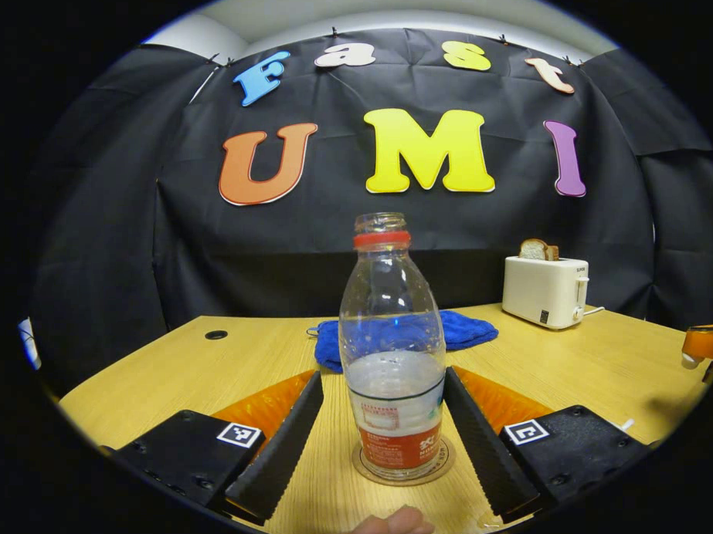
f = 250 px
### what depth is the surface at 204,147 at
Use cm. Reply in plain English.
Estimated at 56.9 centimetres.

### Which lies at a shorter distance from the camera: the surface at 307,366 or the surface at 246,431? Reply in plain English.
The surface at 246,431 is closer to the camera.

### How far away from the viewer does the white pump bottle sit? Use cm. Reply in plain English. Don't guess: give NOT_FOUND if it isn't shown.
NOT_FOUND

